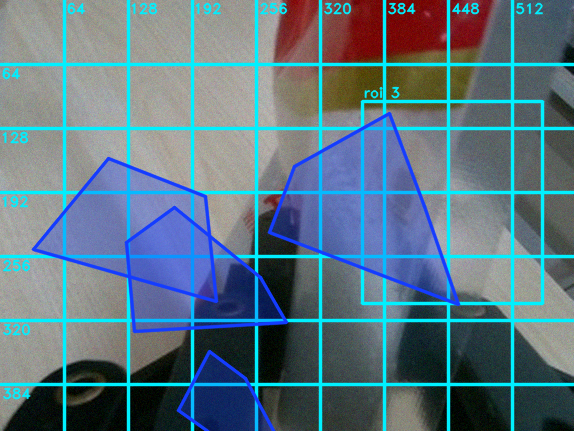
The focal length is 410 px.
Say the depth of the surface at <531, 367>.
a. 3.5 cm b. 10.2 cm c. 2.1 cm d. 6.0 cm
d.
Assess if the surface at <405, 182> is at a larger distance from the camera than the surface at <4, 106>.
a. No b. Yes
a.
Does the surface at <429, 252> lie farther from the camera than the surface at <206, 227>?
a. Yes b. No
b.
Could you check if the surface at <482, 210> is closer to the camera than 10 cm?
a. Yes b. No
a.
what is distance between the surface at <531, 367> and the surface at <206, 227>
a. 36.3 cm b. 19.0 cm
b.
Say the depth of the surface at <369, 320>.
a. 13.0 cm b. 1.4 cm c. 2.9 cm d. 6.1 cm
d.
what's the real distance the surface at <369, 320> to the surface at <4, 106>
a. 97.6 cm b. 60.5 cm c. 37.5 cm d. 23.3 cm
d.
